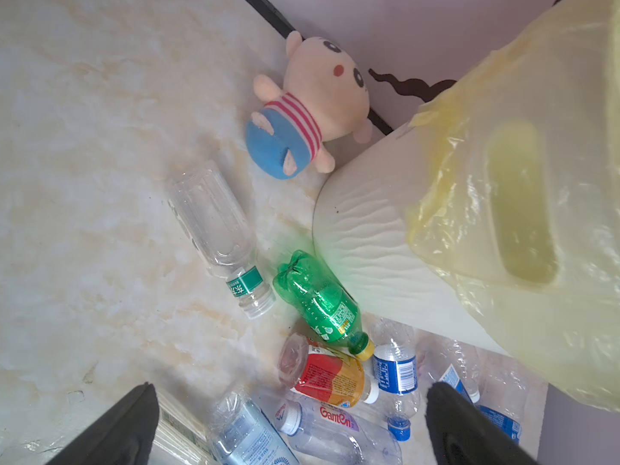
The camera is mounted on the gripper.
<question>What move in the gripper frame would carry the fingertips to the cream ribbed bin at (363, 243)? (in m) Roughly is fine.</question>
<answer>right 0.08 / down 0.05 / forward 0.20</answer>
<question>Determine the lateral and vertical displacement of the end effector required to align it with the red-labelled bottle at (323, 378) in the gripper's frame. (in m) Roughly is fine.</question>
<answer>right 0.04 / down 0.19</answer>
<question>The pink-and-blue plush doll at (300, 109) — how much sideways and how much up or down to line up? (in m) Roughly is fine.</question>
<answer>right 0.02 / up 0.06</answer>
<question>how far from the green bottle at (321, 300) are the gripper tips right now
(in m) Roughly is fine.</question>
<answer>0.25</answer>
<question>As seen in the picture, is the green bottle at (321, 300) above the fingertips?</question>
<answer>yes</answer>
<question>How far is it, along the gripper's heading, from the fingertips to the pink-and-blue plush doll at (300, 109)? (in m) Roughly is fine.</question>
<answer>0.29</answer>
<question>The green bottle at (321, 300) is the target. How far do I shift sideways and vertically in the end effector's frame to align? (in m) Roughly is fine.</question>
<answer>right 0.04 / down 0.12</answer>
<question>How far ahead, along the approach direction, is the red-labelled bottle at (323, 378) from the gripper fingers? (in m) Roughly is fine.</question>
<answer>0.16</answer>
